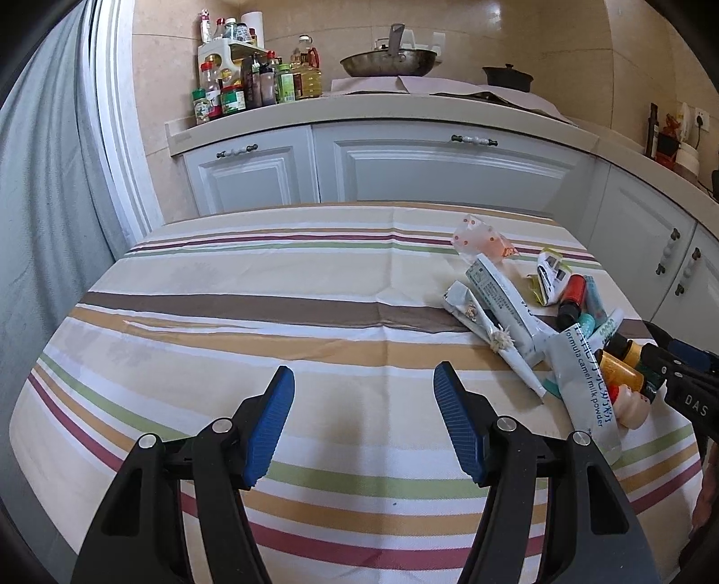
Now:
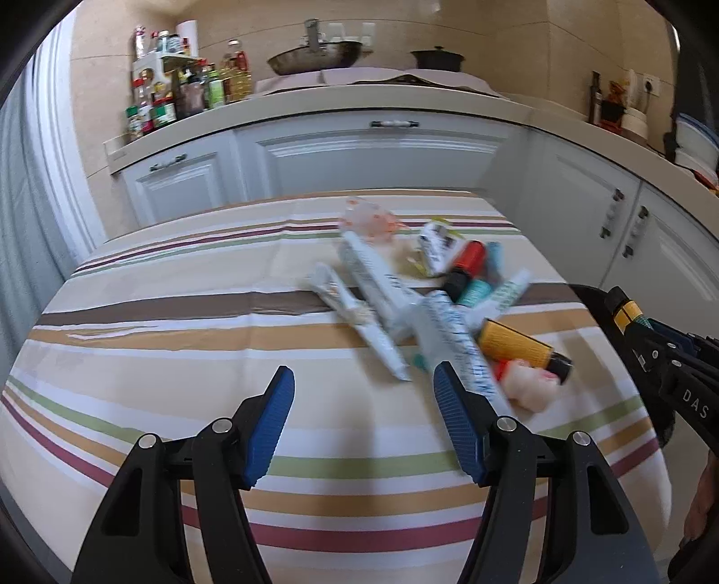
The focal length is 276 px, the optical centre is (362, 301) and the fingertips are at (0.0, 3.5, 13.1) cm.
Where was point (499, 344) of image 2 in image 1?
[609, 372]
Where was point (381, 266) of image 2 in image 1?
[513, 292]
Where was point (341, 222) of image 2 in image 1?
[455, 239]
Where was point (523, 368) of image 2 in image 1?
[627, 392]
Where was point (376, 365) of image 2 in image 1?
[516, 387]
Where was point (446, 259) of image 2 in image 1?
[556, 290]
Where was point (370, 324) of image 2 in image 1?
[511, 349]
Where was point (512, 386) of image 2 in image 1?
[619, 407]
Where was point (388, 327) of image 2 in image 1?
[523, 352]
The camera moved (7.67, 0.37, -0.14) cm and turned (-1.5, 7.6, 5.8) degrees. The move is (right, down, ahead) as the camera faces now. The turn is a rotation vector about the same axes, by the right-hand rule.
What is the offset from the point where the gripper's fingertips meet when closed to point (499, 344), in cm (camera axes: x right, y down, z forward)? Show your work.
Same point in image 1: (609, 372)
Lens distortion: too large to triangulate
Depth ≈ 15.6 cm
Right of the camera ≈ 8.5 cm
Down from the camera ≈ 2.7 cm
From the fingertips = (right, down, depth) − fingertips = (8.5, 2.7, 15.6) − (0.0, 3.5, 13.1) = (8.5, -0.8, 2.5) cm
If I closed now, would that point be between the fingertips? no
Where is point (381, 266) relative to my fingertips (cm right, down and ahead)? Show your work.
Same point in image 1: (513, 292)
Lens distortion: too large to triangulate
Depth ≈ 20.5 cm
Right of the camera = (x − centre x) × depth / focal length = (381 − 362) × 20.5 / 276 = 1.4 cm
Down from the camera = (y − centre y) × depth / focal length = (266 − 301) × 20.5 / 276 = -2.6 cm
From the fingertips = (right, down, depth) − fingertips = (1.4, -2.6, 20.5) − (0.0, 3.5, 13.1) = (1.4, -6.1, 7.4) cm
If I closed now, would that point be between the fingertips? no
